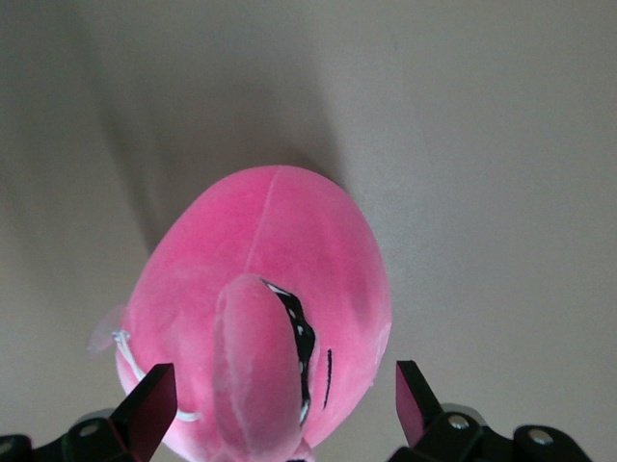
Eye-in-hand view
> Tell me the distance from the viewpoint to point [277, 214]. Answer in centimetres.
18.2 cm, roughly.
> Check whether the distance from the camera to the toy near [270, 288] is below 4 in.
no
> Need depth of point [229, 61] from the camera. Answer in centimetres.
Roughly 26.4 cm from the viewpoint.
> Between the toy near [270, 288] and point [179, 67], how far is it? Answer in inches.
The distance is about 7.6 in.
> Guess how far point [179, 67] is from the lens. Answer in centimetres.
Approximately 26.5 cm.
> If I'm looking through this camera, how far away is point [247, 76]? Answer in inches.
10.5 in or so.
